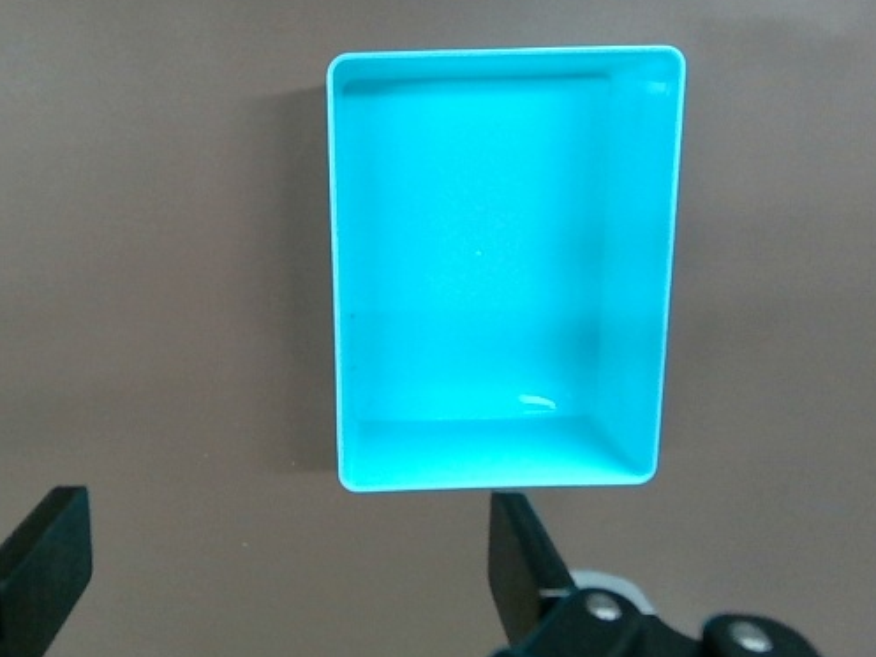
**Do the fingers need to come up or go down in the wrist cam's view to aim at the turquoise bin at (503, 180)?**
up

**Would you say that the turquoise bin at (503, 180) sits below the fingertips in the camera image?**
no

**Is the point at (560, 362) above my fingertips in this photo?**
yes

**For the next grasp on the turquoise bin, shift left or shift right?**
right

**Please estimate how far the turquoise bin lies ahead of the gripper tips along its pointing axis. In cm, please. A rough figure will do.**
~41 centimeters

